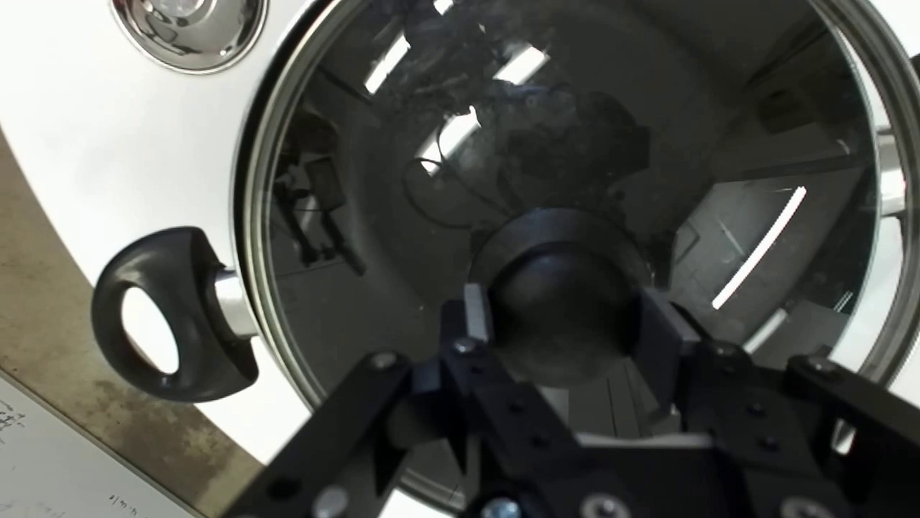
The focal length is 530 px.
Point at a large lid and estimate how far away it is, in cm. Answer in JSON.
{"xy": [650, 121], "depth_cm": 20.8}
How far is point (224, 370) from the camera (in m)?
0.246
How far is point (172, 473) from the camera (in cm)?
148.0
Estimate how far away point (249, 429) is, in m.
0.405
